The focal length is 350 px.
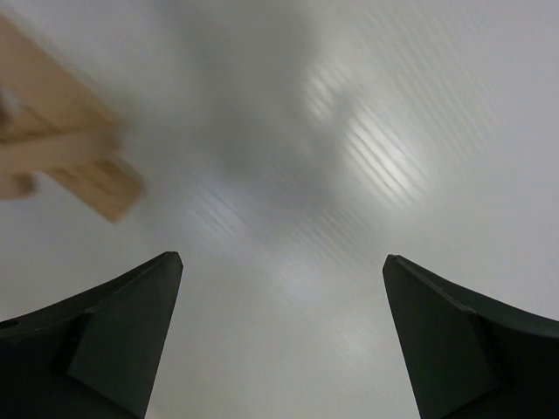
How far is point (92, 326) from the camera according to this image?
8.3 cm

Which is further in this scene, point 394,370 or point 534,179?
point 394,370

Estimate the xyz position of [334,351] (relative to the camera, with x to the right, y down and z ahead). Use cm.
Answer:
(3.7, 10.4, 25.9)

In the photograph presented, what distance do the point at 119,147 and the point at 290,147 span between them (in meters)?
0.10

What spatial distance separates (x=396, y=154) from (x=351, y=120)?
34 mm

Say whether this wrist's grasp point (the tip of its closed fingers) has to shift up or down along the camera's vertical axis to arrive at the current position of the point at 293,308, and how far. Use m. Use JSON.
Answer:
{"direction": "down", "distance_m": 0.045}

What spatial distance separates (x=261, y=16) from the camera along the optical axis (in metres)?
0.17

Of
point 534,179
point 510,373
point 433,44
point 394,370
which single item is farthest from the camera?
point 394,370

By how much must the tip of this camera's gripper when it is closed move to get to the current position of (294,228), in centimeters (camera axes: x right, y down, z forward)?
(0.8, -1.2, 6.9)

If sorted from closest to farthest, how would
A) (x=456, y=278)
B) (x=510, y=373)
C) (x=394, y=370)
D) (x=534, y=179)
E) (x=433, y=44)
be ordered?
(x=510, y=373), (x=433, y=44), (x=534, y=179), (x=456, y=278), (x=394, y=370)

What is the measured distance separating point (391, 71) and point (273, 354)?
209mm

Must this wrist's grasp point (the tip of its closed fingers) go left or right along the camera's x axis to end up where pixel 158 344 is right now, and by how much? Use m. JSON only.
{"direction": "left", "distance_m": 0.044}

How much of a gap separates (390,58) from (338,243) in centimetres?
11.2

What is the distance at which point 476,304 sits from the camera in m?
0.09

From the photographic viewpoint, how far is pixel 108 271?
9.02 inches

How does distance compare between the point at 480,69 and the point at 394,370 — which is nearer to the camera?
the point at 480,69

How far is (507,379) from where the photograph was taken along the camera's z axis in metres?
0.07

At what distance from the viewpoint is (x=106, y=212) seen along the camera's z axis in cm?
19.8

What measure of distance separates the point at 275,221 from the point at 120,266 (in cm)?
10.8

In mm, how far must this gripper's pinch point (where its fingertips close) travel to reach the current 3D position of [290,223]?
70

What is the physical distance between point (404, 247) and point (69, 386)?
19.6 centimetres

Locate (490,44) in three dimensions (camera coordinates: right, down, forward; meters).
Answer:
(0.107, -0.088, 0.178)

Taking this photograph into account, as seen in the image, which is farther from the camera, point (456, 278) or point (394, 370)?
point (394, 370)

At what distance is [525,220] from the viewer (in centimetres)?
21.8

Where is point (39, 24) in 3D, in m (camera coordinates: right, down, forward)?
(-0.124, -0.095, 0.172)

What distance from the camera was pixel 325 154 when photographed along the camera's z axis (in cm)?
20.0

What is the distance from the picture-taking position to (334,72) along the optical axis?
0.597 feet
